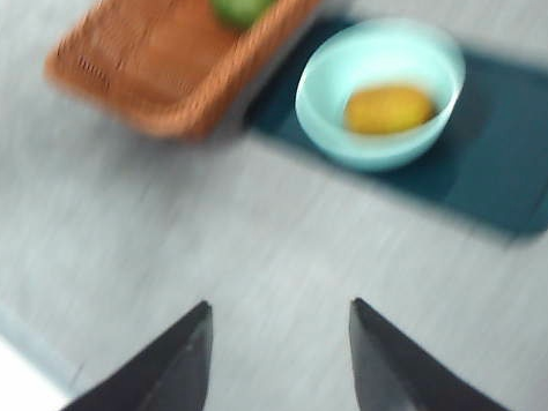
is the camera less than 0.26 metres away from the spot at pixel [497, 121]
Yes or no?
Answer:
No
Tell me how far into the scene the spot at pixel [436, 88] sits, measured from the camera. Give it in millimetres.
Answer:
401
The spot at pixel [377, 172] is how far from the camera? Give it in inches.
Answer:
16.4
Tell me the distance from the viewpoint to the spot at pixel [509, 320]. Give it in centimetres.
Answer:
34.0
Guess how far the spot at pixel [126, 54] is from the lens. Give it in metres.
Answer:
0.548
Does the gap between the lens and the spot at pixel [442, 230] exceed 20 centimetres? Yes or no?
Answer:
Yes
